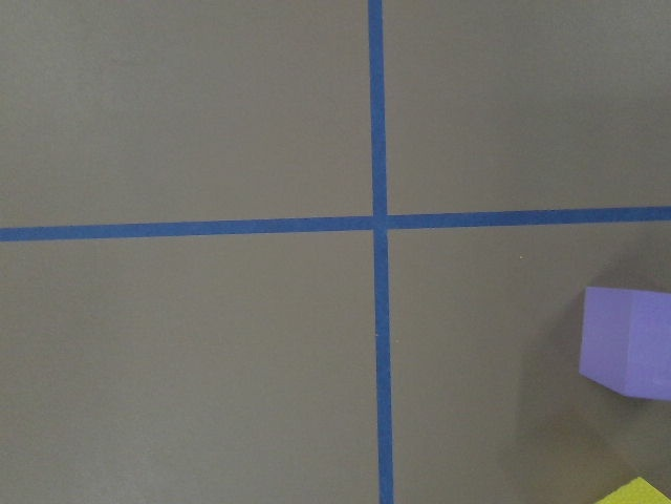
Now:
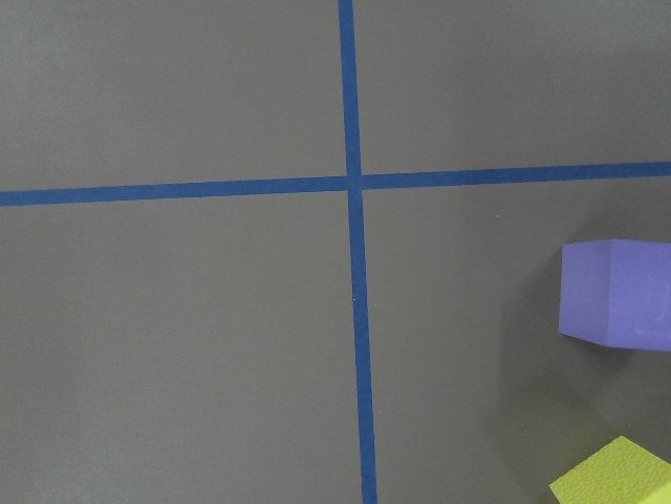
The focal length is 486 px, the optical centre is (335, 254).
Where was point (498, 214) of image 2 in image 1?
[521, 256]
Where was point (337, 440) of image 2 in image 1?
[358, 469]
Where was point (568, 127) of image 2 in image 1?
[595, 171]
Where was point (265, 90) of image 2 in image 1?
[296, 132]
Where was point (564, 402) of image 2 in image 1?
[582, 442]
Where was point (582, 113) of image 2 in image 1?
[609, 157]
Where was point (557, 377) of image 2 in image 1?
[576, 417]
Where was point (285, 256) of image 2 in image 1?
[312, 291]
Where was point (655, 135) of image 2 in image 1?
out of view
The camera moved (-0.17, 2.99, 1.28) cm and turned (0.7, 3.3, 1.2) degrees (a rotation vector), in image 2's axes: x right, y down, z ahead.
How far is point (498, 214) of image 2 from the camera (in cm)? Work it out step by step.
In image 1: (521, 256)
Lens distortion: small
Corrected for the turn = (521, 256) rotated by (-0.7, -3.3, -1.2) degrees = (490, 258)
Parallax in y = 258 - 214 = 44 px
Pixels from centre = 258 - 254 = 4 px
Depth = (focal length * move down - pixels from centre * move ahead) / parallax = (486 * 2.99 - 4 * 1.28) / 44 = (1453.14 - 5.12) / 44 = 1448.02 / 44 = 32.9 cm
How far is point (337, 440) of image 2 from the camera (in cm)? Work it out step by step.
In image 1: (358, 469)
Lens distortion: small
Corrected for the turn = (358, 469) rotated by (-0.7, -3.3, -1.2) degrees = (335, 476)
Parallax in y = 476 - 440 = 36 px
Pixels from centre = 476 - 254 = 222 px
Depth = (focal length * move down - pixels from centre * move ahead) / parallax = (486 * 2.99 - 222 * 1.28) / 36 = (1453.14 - 284.16) / 36 = 1168.98 / 36 = 32.5 cm
